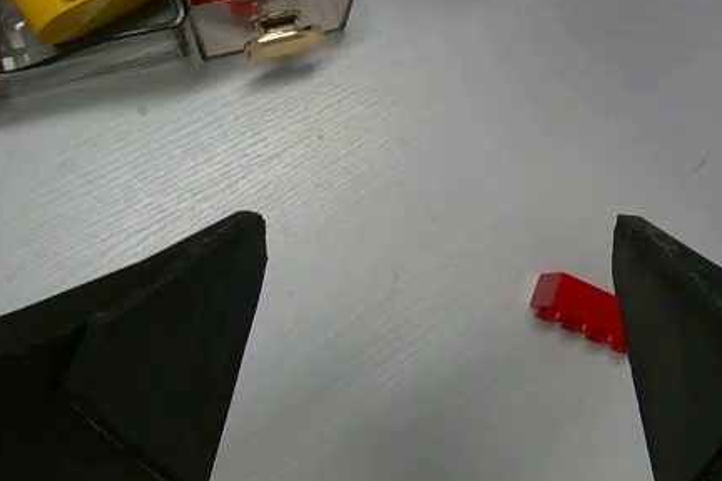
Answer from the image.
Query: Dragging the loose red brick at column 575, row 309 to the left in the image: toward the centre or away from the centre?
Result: toward the centre
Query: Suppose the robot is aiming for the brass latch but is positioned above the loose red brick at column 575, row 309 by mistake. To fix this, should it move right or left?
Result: left
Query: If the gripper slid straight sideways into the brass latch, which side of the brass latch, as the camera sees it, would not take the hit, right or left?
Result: left
